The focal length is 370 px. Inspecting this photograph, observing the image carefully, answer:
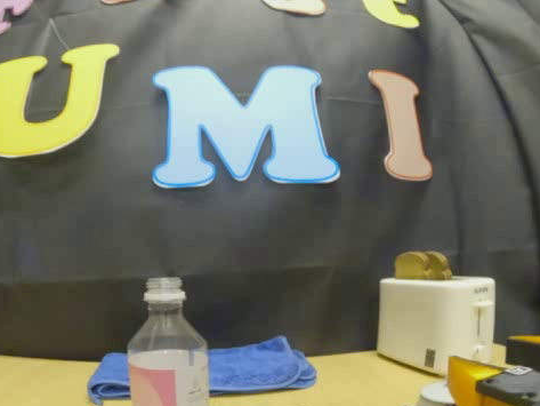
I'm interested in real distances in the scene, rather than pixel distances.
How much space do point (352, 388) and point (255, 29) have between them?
0.889 metres

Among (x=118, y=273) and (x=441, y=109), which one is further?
(x=441, y=109)

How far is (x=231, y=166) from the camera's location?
71.7 cm

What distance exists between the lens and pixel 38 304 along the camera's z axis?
1.910ft

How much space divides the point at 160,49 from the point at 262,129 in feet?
1.070

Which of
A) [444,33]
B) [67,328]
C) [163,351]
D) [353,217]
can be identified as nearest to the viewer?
[163,351]

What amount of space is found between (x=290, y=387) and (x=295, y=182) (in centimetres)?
43.8

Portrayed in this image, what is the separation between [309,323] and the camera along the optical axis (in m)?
0.686

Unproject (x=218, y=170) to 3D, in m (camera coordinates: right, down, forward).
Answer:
(-0.099, -0.073, 0.711)

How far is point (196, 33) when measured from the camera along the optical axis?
788 millimetres

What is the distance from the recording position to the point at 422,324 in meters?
0.549

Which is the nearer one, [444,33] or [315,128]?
[315,128]

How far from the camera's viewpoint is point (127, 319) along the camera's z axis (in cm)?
61.4

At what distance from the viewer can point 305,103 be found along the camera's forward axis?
785 millimetres

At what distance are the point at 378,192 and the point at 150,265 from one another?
50.7 cm

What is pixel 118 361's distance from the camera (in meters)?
0.521

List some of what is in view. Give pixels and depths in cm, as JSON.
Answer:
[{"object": "bottle", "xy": [170, 391], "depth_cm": 22.0}]

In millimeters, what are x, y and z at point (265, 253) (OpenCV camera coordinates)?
(-8, 109, 694)
